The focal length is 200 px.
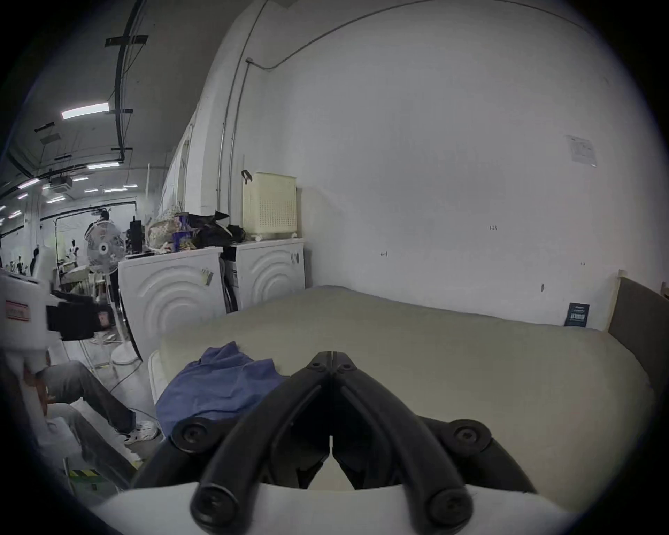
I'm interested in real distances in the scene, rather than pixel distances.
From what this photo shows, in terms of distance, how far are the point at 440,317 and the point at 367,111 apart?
137.1 cm

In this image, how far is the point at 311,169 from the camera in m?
1.45

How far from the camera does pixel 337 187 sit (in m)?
1.33

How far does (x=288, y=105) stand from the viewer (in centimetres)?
150.3

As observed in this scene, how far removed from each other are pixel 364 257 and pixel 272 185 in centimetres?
82.2

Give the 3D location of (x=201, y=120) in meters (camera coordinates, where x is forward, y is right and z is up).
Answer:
(1.491, -1.515, 1.675)

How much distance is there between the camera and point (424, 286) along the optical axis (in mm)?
1060

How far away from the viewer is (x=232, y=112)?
4.817 ft

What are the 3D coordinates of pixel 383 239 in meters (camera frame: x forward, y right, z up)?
(1.185, 0.301, 0.177)

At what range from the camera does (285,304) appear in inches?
40.91

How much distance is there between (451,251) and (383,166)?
0.65 meters

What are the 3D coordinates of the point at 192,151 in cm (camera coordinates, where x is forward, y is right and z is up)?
(166.1, -166.1, 136.1)

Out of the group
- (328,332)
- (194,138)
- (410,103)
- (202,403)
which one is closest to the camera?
(202,403)

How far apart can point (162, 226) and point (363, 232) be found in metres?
1.21

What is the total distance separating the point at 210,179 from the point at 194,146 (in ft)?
2.30

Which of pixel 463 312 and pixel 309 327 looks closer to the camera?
pixel 309 327

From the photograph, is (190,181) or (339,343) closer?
(339,343)

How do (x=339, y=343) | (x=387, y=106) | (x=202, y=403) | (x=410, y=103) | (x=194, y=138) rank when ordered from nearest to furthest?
(x=202, y=403), (x=339, y=343), (x=410, y=103), (x=387, y=106), (x=194, y=138)

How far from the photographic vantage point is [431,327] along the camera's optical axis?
0.77 metres

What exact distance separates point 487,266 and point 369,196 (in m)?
0.81

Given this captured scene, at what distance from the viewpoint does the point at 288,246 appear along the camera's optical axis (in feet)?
4.33

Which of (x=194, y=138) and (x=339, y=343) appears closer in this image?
(x=339, y=343)

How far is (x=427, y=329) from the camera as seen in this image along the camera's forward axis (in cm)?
75.7
